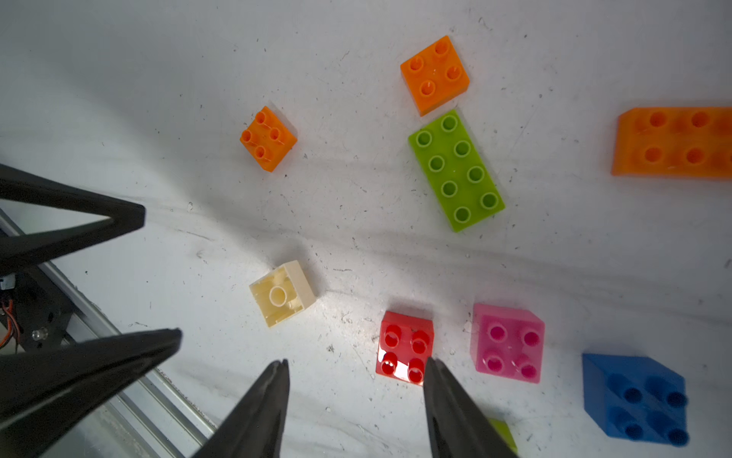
Given the red square studded plastic brick at (403, 344) and the spot at pixel (222, 410), the farther one from the lens is the spot at pixel (222, 410).
Between the pink square plastic brick at (508, 343) and the red square studded plastic brick at (403, 344), the distance is 5.7cm.
In this image, the depth of the pink square plastic brick at (508, 343) is roughly 14.0cm.
From where the picture was taken, the spot at pixel (658, 285) is about 13.8cm away.
The camera's distance to the spot at pixel (112, 128) comes out to 23.7cm.
From the viewpoint of this photo, the spot at pixel (141, 257) is 22.8cm away.
The camera is separated from the spot at pixel (222, 333) by 20.7cm.
